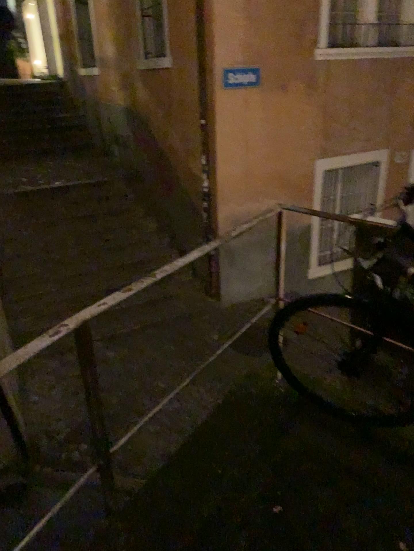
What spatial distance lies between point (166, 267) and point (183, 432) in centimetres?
282

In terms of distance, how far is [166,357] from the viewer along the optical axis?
497 cm

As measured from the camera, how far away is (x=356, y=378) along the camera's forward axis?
1963mm

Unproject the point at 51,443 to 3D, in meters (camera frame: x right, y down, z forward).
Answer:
(-1.30, 1.47, 3.84)

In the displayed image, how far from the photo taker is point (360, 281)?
5.56 feet

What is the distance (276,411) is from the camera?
82.4 inches

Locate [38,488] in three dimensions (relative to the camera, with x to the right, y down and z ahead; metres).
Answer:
(-1.15, 1.50, 3.12)

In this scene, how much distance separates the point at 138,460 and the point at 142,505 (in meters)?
2.00

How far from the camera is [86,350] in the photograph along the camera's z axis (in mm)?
1140

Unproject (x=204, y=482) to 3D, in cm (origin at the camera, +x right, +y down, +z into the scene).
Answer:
(0, 81, 173)

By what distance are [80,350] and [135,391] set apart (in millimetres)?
3519

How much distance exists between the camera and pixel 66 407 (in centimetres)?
435

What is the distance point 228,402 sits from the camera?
212 centimetres

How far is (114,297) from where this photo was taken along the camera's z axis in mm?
1168

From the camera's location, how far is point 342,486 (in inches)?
66.0
